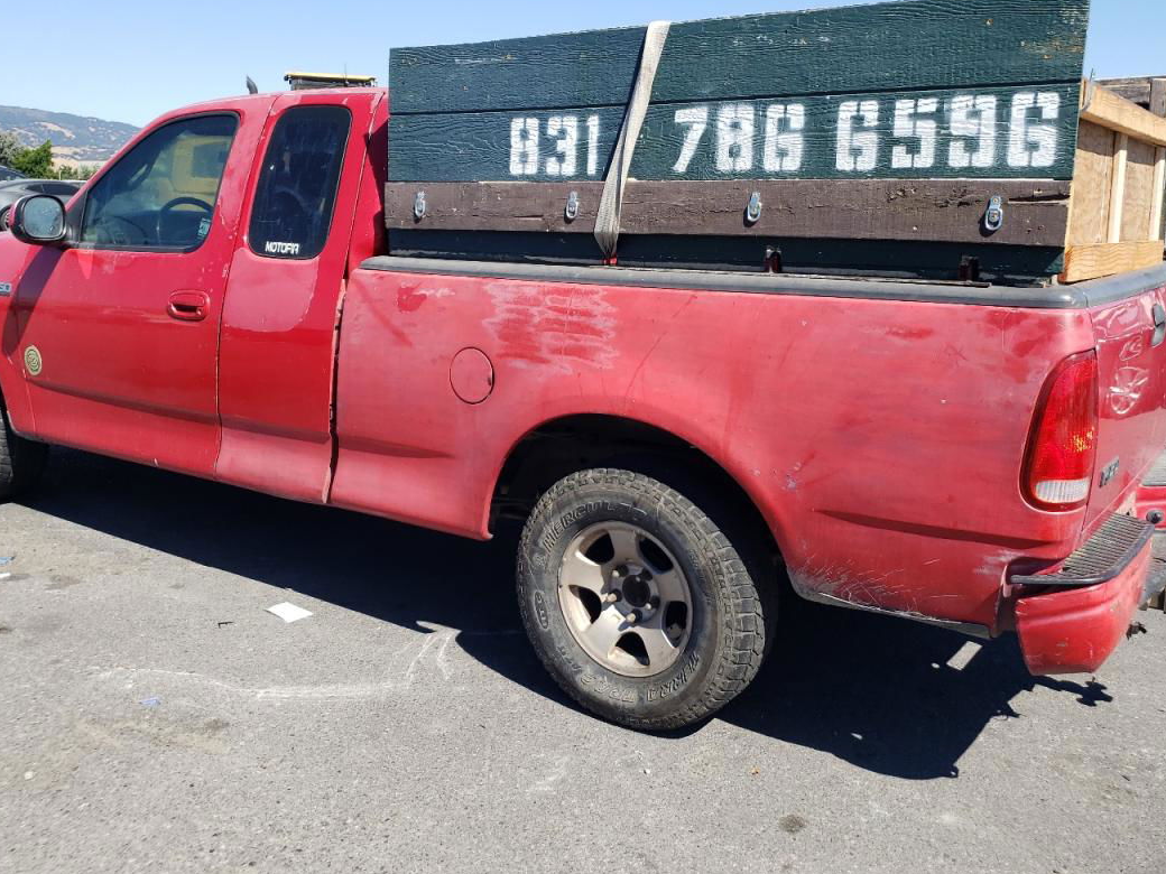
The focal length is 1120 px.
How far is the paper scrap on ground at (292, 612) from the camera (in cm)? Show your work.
Opposite edges: (266, 610), (313, 615)
Actual size ~ 18.8 cm
Size in pixels = sqrt((313 - 266)**2 + (615 - 610)**2) = 47 px
Depth = focal length * actual size / size in pixels = 1120 * 18.8 / 47 = 448.0 cm
